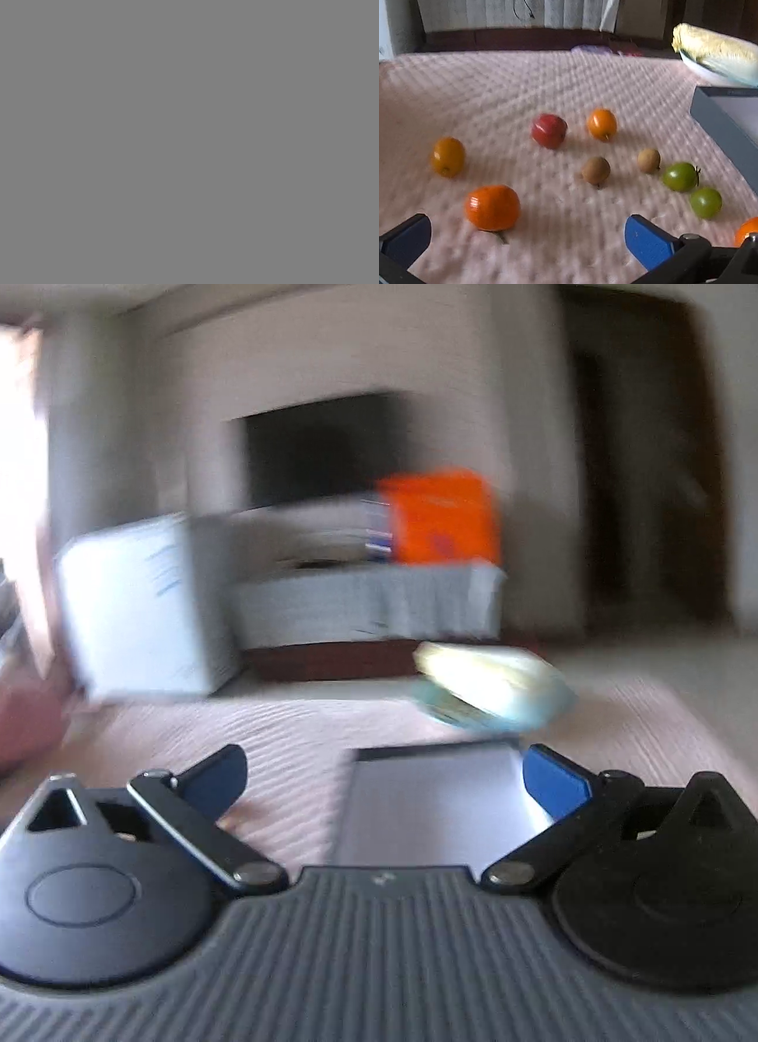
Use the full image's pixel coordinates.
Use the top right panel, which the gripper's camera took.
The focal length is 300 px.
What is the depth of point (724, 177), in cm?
26.6
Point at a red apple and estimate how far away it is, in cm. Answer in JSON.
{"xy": [548, 131], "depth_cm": 29.3}
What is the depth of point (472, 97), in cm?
39.4
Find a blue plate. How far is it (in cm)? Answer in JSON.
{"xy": [700, 71], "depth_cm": 44.0}
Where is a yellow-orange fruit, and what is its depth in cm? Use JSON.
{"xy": [448, 157], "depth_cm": 25.8}
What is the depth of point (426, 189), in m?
0.255
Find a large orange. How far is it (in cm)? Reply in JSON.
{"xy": [492, 208], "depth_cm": 20.6}
